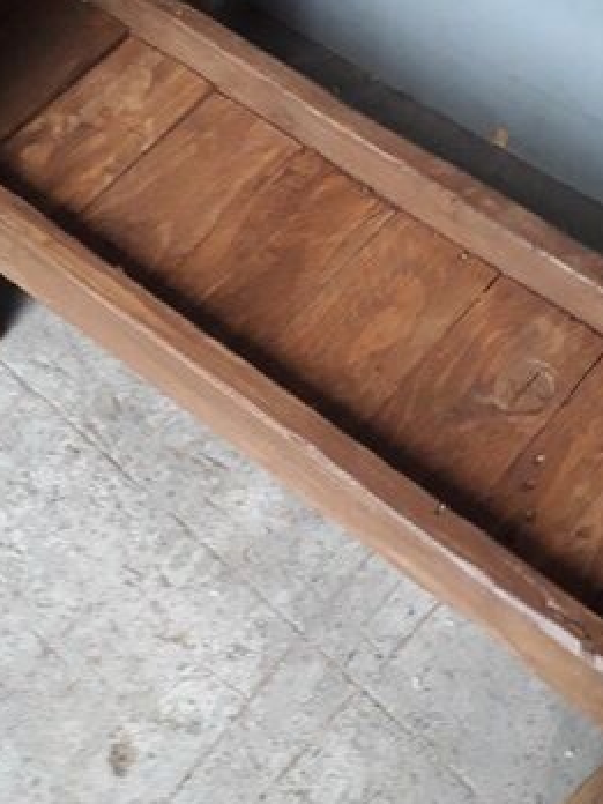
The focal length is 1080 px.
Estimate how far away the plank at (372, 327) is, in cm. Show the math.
Endpoints: (445, 240), (313, 392)
Physical size ≈ 18.4 cm
Apparent size = √((445 − 313)² + (392 − 240)²) = 201 px
Distance = focal length × physical size / apparent size = 1080 × 18.4 / 201 = 98.9 cm
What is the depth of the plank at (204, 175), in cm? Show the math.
Endpoints: (122, 253), (258, 119)
Physical size ≈ 18.6 cm
Apparent size = √((258 − 122)² + (253 − 119)²) = 191 px
Distance = focal length × physical size / apparent size = 1080 × 18.6 / 191 = 105.2 cm
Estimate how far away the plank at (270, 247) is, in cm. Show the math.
Endpoints: (348, 178), (211, 317)
Physical size ≈ 18.5 cm
Apparent size = √((348 − 211)² + (317 − 178)²) = 195 px
Distance = focal length × physical size / apparent size = 1080 × 18.5 / 195 = 102.5 cm
